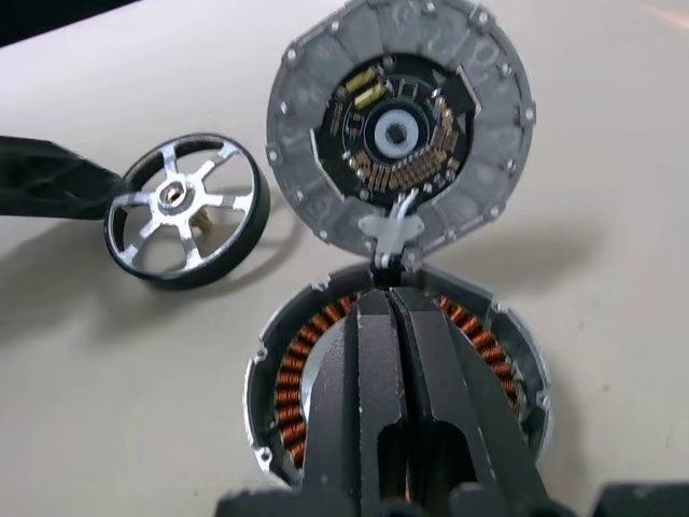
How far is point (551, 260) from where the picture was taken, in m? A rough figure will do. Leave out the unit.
0.19
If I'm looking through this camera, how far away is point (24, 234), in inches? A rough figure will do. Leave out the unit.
11
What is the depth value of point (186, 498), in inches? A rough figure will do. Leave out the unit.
6
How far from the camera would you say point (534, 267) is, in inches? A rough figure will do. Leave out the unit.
7
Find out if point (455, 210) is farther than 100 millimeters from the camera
yep
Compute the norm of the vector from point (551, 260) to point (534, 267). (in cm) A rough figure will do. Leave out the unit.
1
